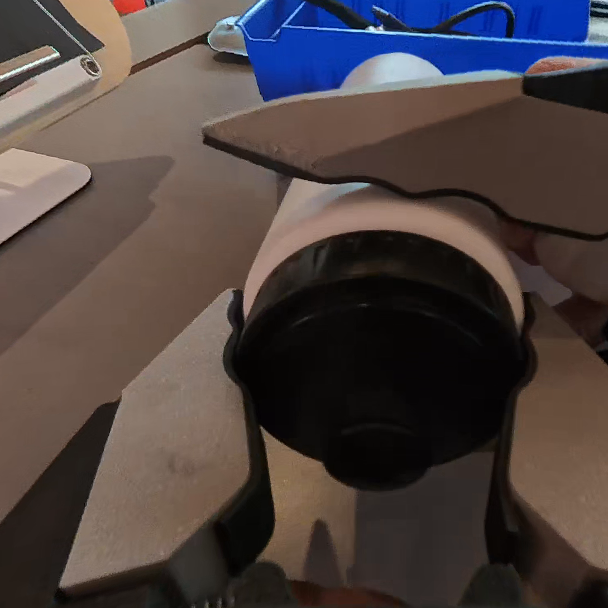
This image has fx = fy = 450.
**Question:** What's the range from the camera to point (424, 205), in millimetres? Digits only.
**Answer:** 99

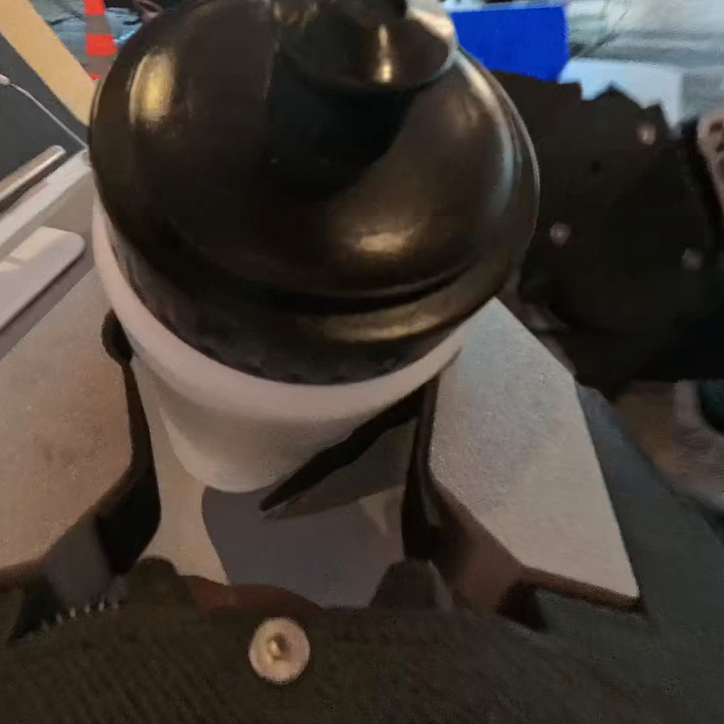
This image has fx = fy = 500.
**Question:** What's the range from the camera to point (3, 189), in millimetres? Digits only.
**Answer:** 280

